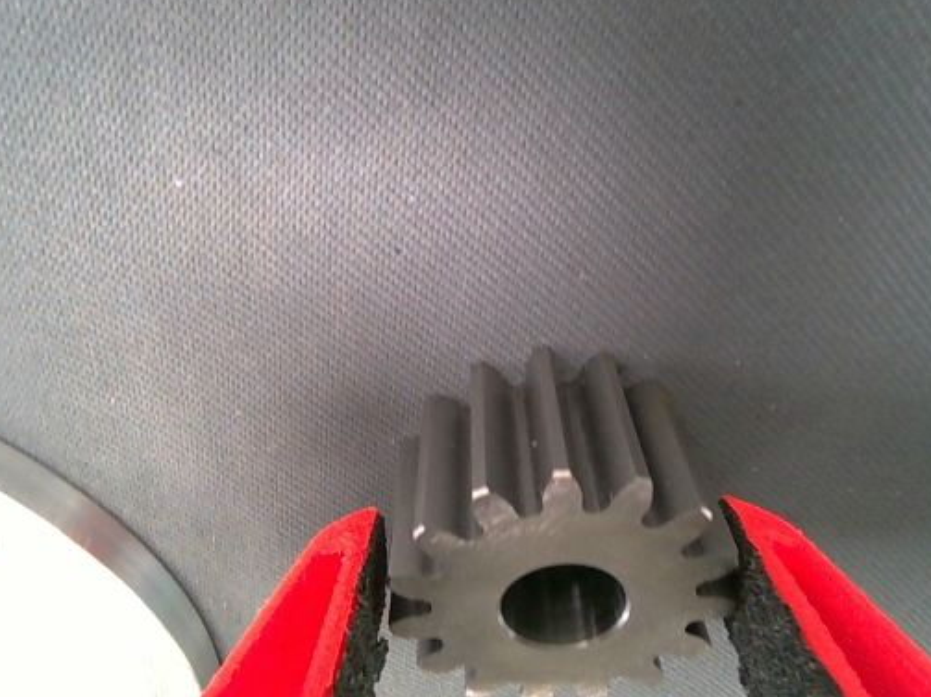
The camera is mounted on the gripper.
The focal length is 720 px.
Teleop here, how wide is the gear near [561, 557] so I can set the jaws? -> 38 mm
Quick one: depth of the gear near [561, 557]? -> 79 mm
